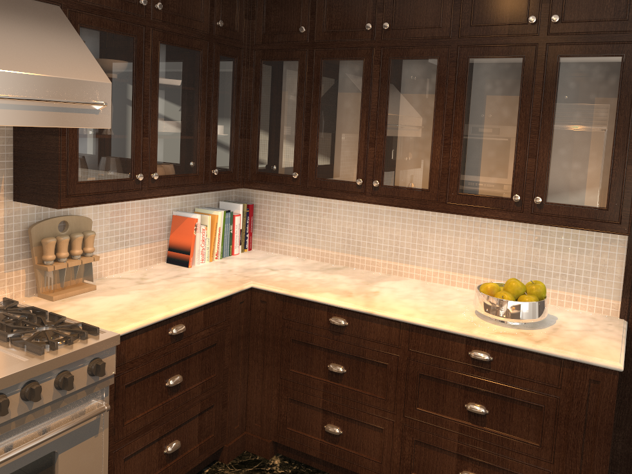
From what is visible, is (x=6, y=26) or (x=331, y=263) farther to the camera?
(x=331, y=263)

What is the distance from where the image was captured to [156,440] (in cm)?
255

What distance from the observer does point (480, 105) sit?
256 cm

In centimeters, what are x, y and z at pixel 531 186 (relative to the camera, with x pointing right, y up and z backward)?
(95, 22, -250)

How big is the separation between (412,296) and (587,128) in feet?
3.65

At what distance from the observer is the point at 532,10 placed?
7.81ft

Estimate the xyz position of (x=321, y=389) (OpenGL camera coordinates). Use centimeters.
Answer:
(3, -74, -284)

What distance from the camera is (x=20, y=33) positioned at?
1.85 metres

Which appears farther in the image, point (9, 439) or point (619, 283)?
point (619, 283)

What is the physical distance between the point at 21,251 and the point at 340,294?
4.76ft

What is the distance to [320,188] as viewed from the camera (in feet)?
9.97

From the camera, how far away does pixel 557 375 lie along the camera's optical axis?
2276mm

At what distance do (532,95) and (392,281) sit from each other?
3.96 ft

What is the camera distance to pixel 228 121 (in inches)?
122

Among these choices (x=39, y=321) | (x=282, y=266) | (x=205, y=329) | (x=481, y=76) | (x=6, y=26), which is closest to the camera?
(x=6, y=26)

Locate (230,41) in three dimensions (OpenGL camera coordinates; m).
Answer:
(-0.46, 1.06, -2.99)

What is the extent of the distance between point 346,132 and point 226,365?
52.0 inches

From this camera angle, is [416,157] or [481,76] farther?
[416,157]

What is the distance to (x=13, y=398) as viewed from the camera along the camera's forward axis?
1.84m

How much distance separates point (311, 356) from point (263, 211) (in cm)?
110

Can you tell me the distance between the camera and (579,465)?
2.28 meters

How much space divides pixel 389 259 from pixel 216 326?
104 cm

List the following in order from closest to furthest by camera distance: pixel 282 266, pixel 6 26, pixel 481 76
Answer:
pixel 6 26 < pixel 481 76 < pixel 282 266
